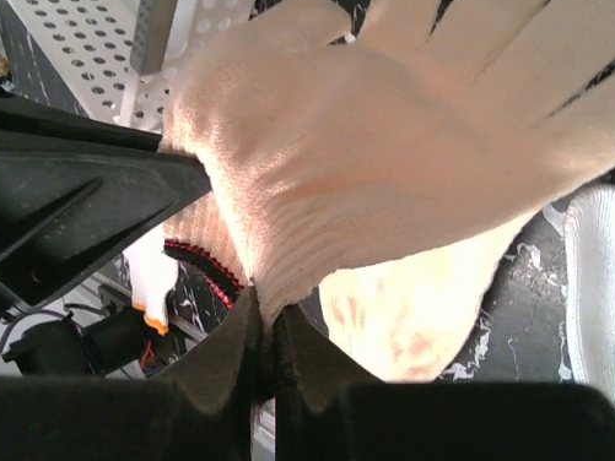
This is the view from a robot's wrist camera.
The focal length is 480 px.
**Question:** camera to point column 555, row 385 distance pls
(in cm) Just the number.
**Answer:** 3.5

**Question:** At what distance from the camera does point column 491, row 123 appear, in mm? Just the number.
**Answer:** 179

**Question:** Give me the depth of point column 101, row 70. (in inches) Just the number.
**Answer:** 12.5

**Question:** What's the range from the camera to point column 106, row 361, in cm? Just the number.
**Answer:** 52.4

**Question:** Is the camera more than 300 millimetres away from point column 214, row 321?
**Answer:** yes

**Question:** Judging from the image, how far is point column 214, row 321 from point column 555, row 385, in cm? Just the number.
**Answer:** 44.1

